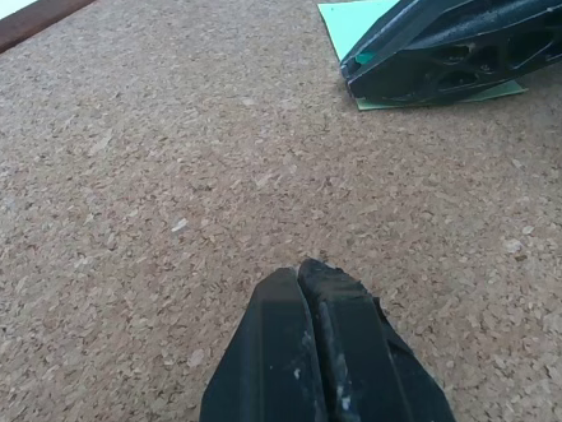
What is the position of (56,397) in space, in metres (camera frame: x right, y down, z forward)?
(-0.042, 0.035, 0.090)

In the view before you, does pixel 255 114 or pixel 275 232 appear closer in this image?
pixel 275 232

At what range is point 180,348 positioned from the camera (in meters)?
0.098

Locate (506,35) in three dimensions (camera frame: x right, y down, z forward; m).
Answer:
(0.058, -0.045, 0.134)

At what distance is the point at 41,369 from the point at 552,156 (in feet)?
0.444

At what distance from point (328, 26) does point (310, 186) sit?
0.088 meters

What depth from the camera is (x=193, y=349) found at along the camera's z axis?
0.319ft

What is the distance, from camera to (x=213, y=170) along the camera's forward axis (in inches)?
5.30

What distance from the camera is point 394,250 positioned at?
115mm

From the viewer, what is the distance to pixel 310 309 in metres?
0.081

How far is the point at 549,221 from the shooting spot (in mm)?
122

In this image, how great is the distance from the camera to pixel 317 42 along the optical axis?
18.3 centimetres

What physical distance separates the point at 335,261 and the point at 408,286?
16mm

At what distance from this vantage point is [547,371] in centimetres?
9.5

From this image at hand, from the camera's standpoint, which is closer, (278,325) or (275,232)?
(278,325)

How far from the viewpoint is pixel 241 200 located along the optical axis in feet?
0.415

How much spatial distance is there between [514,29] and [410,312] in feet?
0.262

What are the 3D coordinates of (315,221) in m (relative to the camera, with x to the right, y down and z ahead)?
(0.008, 0.003, 0.122)

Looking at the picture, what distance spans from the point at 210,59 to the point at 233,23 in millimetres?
27

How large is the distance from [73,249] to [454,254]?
88 millimetres

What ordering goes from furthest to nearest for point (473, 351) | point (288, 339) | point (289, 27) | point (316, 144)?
point (289, 27) > point (316, 144) > point (473, 351) > point (288, 339)

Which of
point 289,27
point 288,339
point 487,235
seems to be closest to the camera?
point 288,339

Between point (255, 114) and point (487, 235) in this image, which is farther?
point (255, 114)
